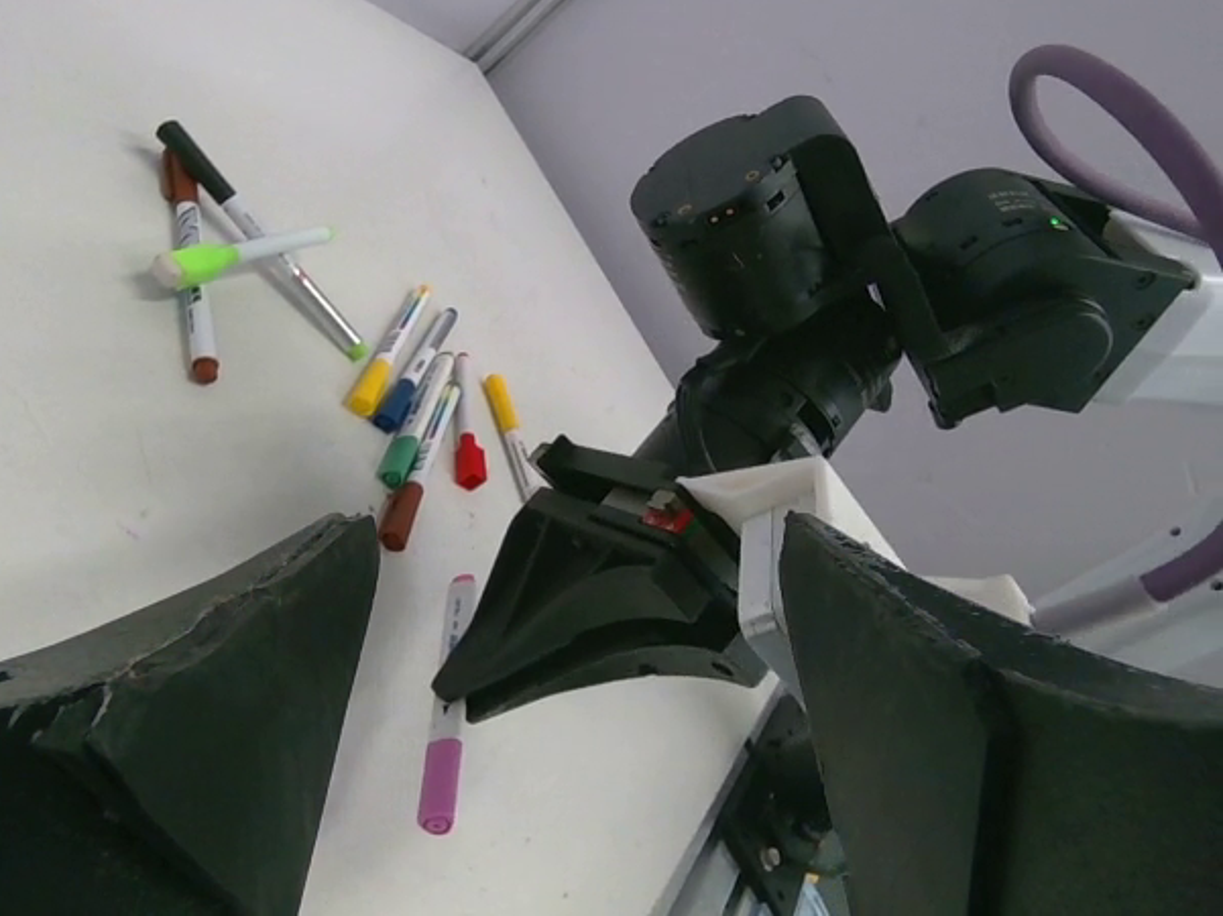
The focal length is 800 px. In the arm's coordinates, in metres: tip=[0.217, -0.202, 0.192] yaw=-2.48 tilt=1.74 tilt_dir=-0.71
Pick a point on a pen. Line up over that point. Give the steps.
Pen: at (171, 133)
Spot straight below the gripper: (101, 839)
Offset right in the picture ≈ -0.129 m (measured parallel to the ground, though from here the point appears right of the landing spot)
Offset up in the picture ≈ 0.268 m
Picture right, in the arm's axes = (cos(yaw), sin(yaw)) = (cos(-2.48), sin(-2.48)) = (-0.789, -0.614)
Picture up, in the arm's axes = (-sin(yaw), cos(yaw)) = (0.614, -0.789)
Move = offset right × picture right + offset up × picture up = -0.129 × (-0.789, -0.614) + 0.268 × (0.614, -0.789) = (0.266, -0.132) m
Target = tip + move = (0.217, -0.202) + (0.266, -0.132) = (0.483, -0.334) m
Length of the move = √(0.266² + (-0.132)²) = 0.297 m
Lined up to begin with (within 0.02 m)? 0.297 ≥ 0.02, so no
